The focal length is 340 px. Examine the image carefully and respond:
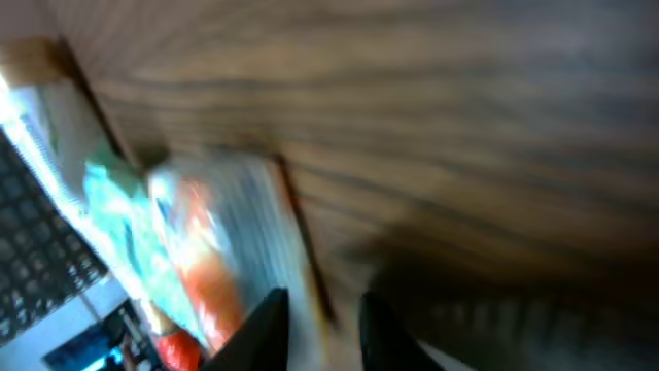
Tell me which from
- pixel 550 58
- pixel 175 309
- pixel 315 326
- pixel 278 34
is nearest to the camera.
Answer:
pixel 550 58

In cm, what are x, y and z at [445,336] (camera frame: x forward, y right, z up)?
(8.0, 2.9, -3.7)

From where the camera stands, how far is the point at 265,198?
10.1cm

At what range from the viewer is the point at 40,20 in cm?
23.2

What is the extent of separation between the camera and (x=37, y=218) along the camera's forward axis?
0.482 m

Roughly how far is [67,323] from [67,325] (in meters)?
0.014

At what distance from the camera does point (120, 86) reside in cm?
17.1

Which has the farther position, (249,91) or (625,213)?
(249,91)

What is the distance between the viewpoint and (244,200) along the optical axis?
0.340 feet

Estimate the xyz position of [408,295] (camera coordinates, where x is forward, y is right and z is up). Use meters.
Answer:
(0.083, 0.020, -0.028)

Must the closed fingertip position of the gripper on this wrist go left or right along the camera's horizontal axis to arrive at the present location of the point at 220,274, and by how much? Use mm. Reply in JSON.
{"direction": "left", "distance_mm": 38}

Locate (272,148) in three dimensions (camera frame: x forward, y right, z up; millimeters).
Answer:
(97, -16, 10)

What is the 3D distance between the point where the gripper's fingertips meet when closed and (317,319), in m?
0.023

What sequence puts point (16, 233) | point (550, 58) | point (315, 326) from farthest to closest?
point (16, 233)
point (315, 326)
point (550, 58)

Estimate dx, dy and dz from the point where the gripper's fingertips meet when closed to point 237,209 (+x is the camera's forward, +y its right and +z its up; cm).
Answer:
(1.1, -2.8, 2.7)

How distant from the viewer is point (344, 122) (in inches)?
2.86

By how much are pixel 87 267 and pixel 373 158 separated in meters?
0.623

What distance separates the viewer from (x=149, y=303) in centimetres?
32.1

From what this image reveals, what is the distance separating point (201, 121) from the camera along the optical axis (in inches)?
4.82

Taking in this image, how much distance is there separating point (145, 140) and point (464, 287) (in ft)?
0.578

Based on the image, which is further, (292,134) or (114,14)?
(114,14)

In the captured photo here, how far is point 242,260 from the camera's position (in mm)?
114

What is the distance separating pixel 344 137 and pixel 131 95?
0.140 m

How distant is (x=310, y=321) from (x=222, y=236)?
41 millimetres

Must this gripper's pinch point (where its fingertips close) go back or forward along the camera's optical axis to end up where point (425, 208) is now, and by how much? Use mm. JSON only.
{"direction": "back", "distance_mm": 27}

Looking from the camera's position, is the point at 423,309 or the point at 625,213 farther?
the point at 423,309

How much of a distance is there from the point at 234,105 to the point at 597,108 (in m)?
0.088
